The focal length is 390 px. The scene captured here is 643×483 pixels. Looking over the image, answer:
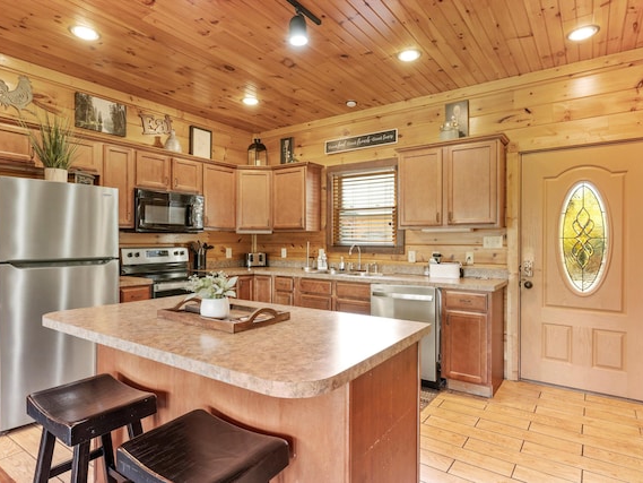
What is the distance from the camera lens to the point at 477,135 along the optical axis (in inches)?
147

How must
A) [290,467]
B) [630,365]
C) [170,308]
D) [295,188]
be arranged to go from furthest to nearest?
1. [295,188]
2. [630,365]
3. [170,308]
4. [290,467]

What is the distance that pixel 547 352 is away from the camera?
344 cm

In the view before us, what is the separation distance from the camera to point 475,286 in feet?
10.5

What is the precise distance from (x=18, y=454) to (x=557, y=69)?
4806 millimetres

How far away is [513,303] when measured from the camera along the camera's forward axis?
140 inches

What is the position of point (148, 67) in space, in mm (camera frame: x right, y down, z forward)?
(-1493, -1501, 3381)

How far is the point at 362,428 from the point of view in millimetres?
1274

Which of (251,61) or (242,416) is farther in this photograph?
(251,61)

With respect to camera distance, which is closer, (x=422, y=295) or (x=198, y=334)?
(x=198, y=334)

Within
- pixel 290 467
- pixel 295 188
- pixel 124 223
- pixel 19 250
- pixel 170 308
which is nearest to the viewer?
pixel 290 467

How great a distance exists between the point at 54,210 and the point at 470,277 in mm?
3477

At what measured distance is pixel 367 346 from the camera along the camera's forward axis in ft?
4.49

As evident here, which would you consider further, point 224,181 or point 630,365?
point 224,181

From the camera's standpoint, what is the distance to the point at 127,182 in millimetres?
3691

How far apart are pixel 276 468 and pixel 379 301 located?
8.30 ft

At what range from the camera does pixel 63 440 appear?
1326 millimetres

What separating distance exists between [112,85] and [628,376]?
16.9 feet

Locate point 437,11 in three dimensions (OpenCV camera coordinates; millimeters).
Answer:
(752, -1483, 2541)

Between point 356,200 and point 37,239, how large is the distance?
10.1 ft

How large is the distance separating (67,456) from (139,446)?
1.64 m

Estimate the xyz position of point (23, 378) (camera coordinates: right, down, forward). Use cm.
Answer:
(-198, 91, 260)

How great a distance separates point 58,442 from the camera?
8.15ft
